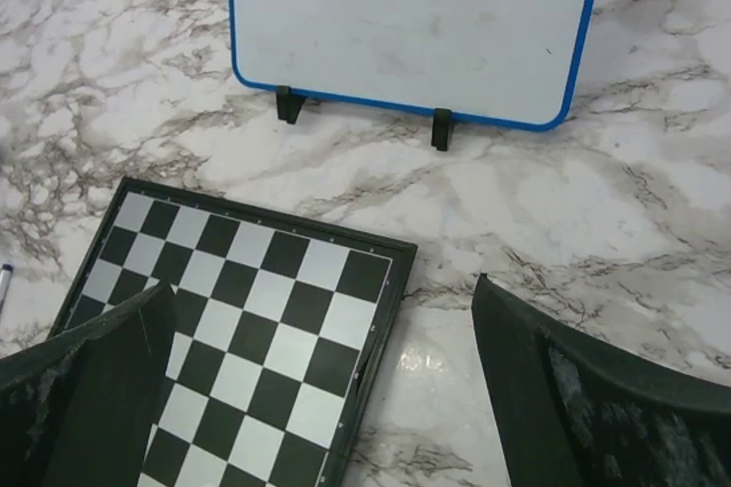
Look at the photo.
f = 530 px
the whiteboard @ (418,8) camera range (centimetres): 39.7
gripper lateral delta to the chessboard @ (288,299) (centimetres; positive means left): +3.6
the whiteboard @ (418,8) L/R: right
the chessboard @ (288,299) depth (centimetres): 41.3
